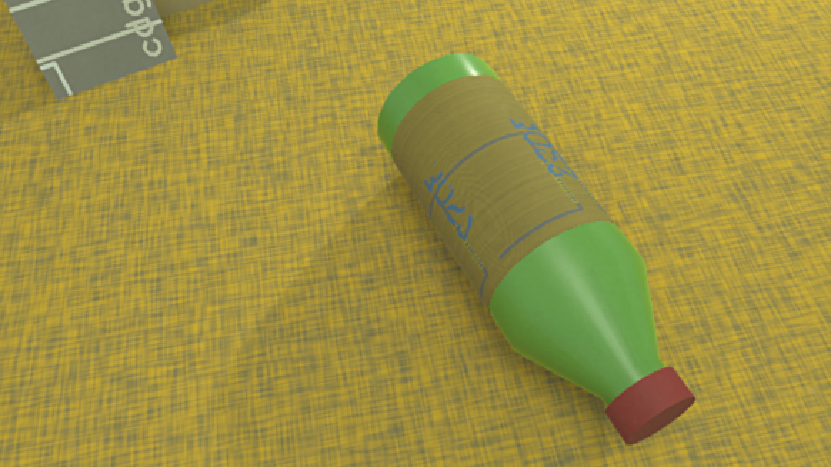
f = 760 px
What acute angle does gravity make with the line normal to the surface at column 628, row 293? Approximately 36 deg
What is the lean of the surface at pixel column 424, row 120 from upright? Approximately 53 deg
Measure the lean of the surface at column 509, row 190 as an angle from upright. Approximately 74 deg
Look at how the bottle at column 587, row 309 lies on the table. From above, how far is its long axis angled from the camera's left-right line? Approximately 63 deg
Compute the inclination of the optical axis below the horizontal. Approximately 56 deg
